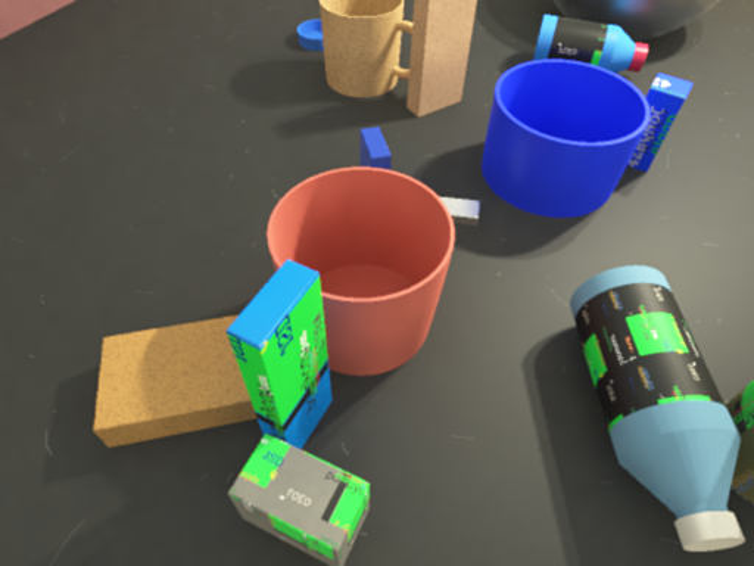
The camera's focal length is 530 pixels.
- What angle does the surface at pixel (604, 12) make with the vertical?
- approx. 29°
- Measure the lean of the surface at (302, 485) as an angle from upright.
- approx. 90°
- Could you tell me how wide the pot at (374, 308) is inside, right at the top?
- approx. 115 mm
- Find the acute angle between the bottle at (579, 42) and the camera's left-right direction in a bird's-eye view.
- approx. 17°
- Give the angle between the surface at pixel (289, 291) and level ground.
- approx. 1°
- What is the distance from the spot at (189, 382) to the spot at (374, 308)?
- approx. 136 mm
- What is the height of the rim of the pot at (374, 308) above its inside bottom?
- approx. 96 mm
